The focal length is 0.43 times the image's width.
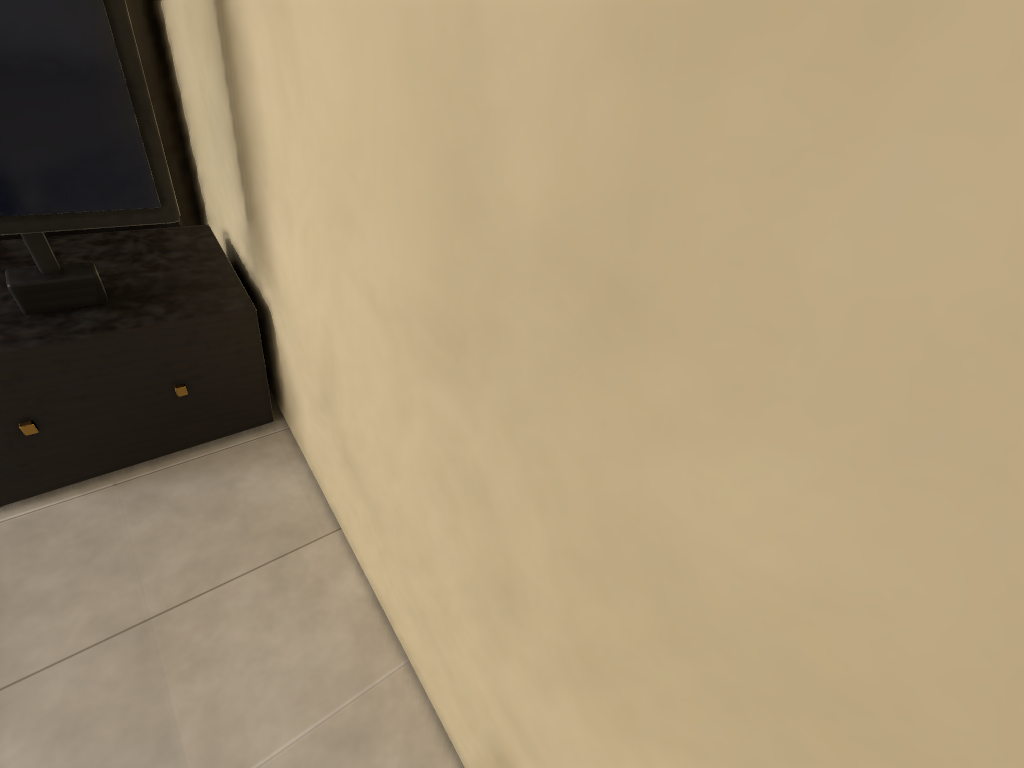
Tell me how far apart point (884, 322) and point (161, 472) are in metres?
2.00

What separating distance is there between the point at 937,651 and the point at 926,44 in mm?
343

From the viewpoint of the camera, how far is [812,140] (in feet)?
0.86

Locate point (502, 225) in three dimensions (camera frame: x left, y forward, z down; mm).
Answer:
(10, 492, -169)

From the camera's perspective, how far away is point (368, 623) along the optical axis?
1.45 meters

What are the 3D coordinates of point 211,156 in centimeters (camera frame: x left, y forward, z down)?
(100.0, 153.1, -75.7)

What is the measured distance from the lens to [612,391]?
0.44 meters

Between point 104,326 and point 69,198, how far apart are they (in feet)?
1.18

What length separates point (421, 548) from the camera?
1.01m

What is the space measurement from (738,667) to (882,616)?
15.4 cm

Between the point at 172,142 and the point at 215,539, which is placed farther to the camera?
the point at 172,142

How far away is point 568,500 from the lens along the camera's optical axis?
542 millimetres

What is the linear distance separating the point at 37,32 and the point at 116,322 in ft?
2.23

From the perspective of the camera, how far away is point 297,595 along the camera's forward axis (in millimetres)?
1452

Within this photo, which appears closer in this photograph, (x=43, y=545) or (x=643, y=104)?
(x=643, y=104)

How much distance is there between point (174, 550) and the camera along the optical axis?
1452 mm

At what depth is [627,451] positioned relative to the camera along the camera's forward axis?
0.45m

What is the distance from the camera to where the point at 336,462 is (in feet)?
4.60

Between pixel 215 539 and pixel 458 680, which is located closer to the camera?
pixel 458 680

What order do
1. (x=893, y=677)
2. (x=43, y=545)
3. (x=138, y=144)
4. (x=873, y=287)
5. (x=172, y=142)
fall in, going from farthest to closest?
1. (x=172, y=142)
2. (x=43, y=545)
3. (x=138, y=144)
4. (x=893, y=677)
5. (x=873, y=287)

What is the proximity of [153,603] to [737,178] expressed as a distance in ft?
5.79

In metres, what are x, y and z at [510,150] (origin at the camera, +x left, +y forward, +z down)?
(0.001, 0.450, -0.229)

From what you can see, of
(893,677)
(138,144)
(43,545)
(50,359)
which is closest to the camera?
(893,677)
